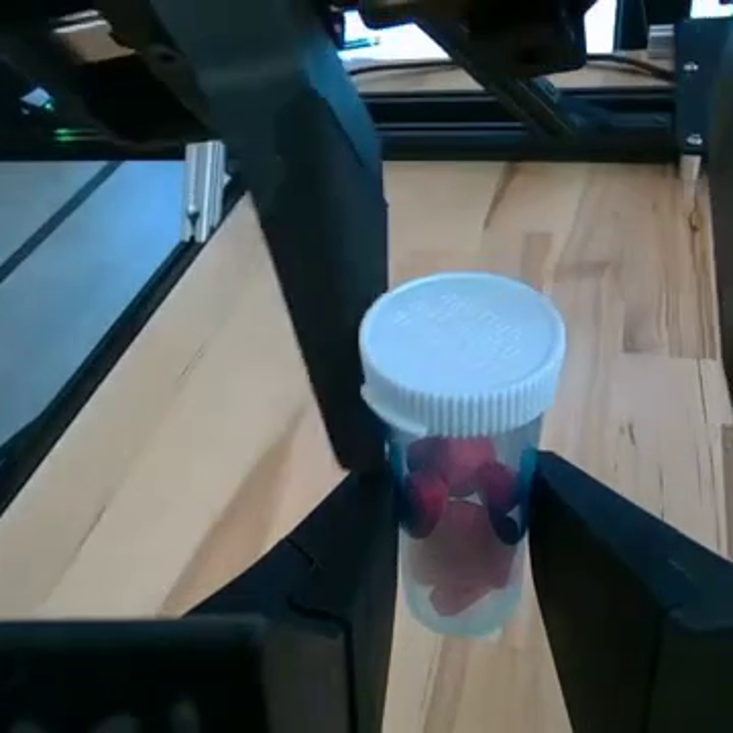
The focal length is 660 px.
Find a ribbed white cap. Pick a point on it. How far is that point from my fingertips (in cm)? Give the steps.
Where the fingertips would meet: pixel (468, 481), depth ~ 10.9 cm
Ribbed white cap: pixel (461, 334), depth ~ 8.6 cm
Ahead = object depth - fingertip depth = 8.6 - 10.9 = -2.3 cm
Right of the fingertips ~ -0.3 cm
Down from the fingertips ~ -2.3 cm
Straight-line distance = sqrt(ahead**2 + right**2 + down**2) = sqrt((-2.3)**2 + (-0.3)**2 + (-2.3)**2) = 3.3 cm
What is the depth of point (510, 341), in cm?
8.4
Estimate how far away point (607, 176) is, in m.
0.435
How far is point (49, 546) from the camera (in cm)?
29.1
